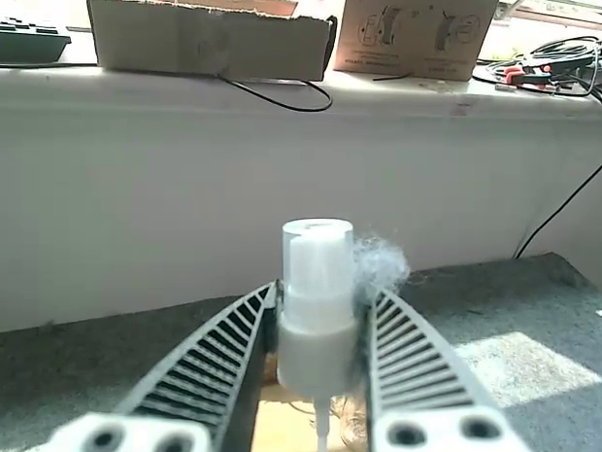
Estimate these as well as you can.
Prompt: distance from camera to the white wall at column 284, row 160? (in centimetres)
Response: 46.5 centimetres

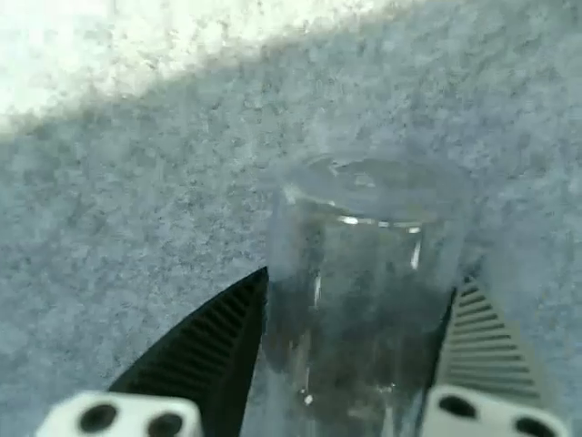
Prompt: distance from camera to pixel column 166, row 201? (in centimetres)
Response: 11.2 centimetres

